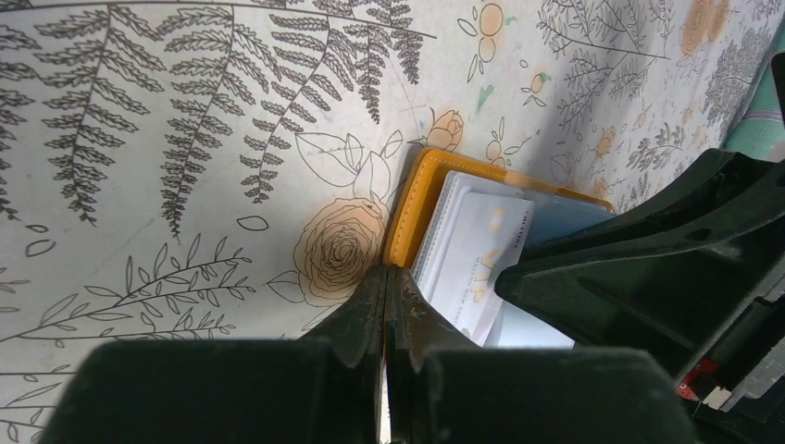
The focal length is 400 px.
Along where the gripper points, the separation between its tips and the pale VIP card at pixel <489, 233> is 1 inch.
